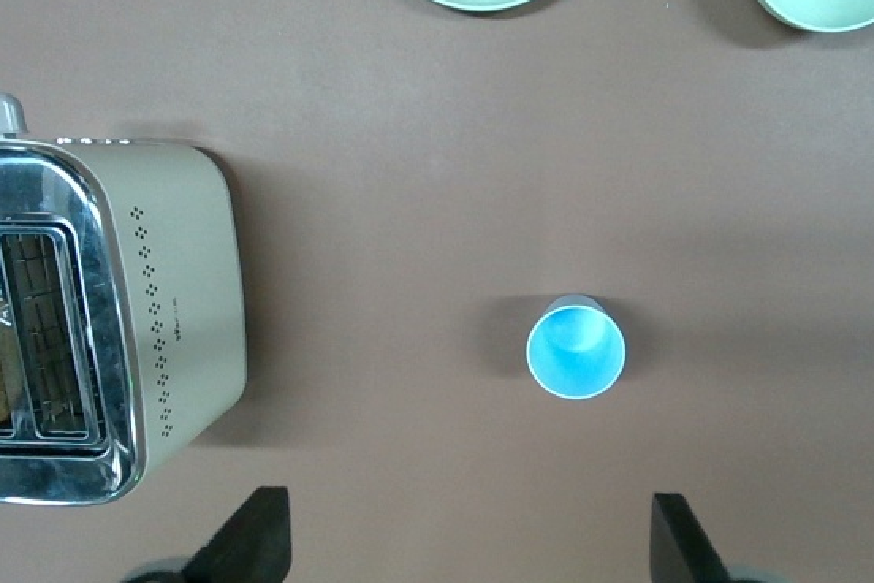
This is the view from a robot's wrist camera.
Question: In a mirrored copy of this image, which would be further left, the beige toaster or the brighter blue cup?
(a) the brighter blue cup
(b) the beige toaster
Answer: a

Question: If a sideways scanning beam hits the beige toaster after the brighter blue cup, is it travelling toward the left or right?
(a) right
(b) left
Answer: b

